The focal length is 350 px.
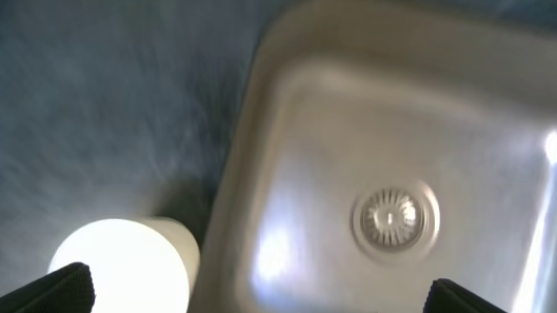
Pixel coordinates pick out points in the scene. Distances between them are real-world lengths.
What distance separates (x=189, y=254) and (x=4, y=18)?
0.24m

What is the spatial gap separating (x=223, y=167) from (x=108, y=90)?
0.358ft

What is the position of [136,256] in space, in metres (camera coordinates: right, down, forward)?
(-0.073, 0.051, 0.170)

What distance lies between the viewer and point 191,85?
10.59 inches

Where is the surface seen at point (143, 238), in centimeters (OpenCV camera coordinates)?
(-6.9, 4.2, 17.1)

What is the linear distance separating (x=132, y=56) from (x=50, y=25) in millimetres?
70

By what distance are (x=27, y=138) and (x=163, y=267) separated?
0.18m

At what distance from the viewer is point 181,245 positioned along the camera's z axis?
0.654 feet

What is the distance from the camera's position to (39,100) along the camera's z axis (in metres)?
0.26

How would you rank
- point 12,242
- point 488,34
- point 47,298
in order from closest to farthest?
1. point 47,298
2. point 12,242
3. point 488,34

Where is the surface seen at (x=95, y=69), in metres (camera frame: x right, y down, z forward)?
(-0.145, -0.069, 0.266)

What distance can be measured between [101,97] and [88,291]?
21.2 centimetres

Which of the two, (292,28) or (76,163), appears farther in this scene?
(292,28)

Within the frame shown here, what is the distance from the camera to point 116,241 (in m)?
0.17

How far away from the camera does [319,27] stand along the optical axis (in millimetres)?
299

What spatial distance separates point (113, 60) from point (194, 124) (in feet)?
0.27

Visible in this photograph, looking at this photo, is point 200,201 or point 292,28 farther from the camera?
point 292,28

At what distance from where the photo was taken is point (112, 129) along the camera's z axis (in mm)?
264

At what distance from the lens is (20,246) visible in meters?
0.26

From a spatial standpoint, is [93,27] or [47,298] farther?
[93,27]

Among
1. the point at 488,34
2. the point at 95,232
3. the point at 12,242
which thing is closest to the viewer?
the point at 95,232

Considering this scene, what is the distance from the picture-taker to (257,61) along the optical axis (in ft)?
0.91

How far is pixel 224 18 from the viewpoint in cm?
27.1
